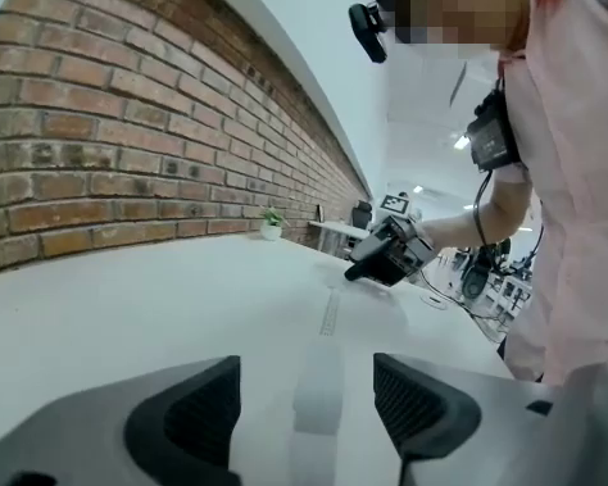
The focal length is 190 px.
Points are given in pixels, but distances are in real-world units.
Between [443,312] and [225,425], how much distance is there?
42.3 cm

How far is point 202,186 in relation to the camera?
0.578 metres

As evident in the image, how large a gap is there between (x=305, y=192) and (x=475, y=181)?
12.570 ft

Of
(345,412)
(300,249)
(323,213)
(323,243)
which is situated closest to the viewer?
(345,412)

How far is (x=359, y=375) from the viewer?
0.479 feet

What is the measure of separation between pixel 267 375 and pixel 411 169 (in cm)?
446.1

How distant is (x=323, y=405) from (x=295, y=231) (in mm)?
1238

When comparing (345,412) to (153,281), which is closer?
(345,412)

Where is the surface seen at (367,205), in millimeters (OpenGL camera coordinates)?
(1088, 653, -3211)

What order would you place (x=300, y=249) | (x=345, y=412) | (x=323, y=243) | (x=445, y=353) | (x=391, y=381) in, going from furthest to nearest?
1. (x=323, y=243)
2. (x=300, y=249)
3. (x=445, y=353)
4. (x=345, y=412)
5. (x=391, y=381)

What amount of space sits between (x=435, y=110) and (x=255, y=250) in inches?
149.10

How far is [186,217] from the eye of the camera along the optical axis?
1.826ft

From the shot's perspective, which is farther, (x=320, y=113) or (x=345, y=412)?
(x=320, y=113)

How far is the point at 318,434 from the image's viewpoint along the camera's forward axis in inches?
3.50

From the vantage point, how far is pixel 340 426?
0.313 ft

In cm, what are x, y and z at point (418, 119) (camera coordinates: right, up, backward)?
(205.7, 228.9, -291.8)

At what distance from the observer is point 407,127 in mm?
3245

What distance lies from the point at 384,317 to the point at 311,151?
1156 mm

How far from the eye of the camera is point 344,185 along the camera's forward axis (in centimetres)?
214.6

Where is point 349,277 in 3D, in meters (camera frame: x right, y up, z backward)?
(0.085, -0.064, -0.346)

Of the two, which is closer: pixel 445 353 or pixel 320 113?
pixel 445 353

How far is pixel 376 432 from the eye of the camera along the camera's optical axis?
9.3 centimetres

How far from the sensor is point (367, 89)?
134.4cm
